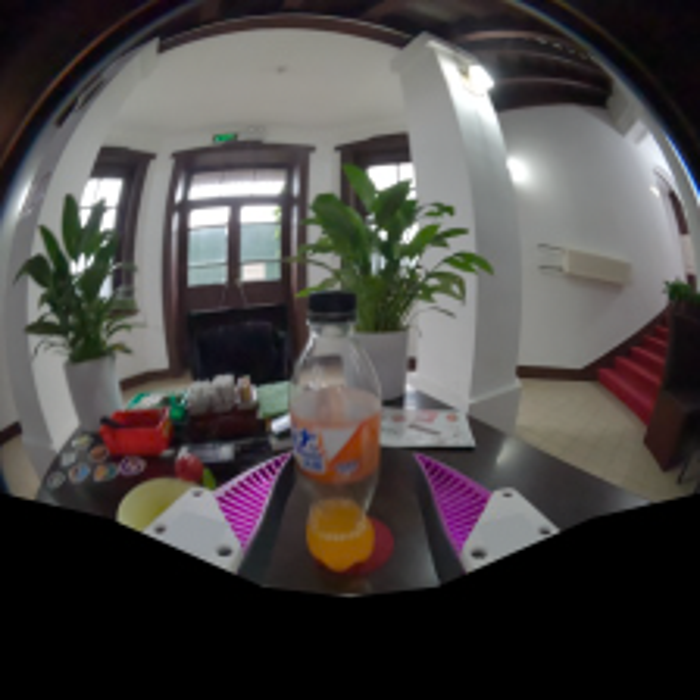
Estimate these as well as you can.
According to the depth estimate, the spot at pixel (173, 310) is 289 cm from the camera.
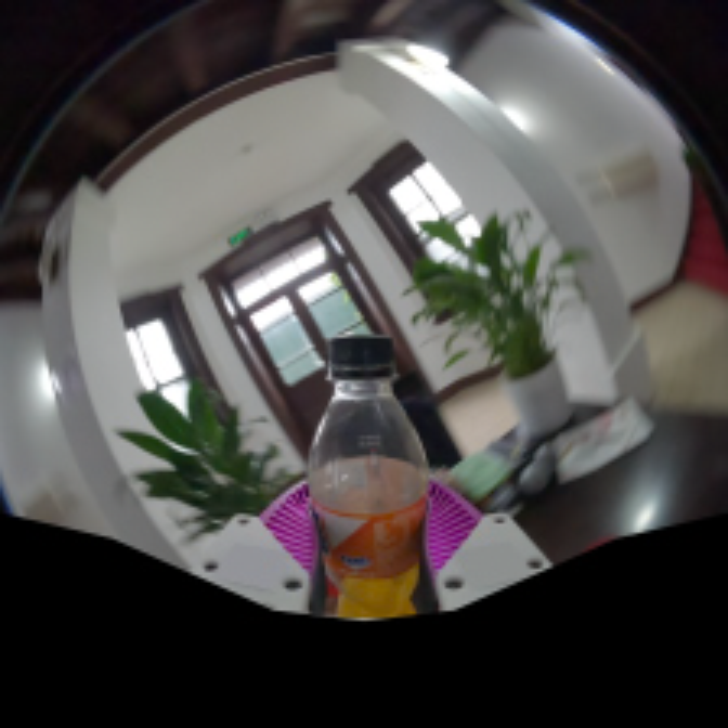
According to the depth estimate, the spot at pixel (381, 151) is 296 cm from the camera.
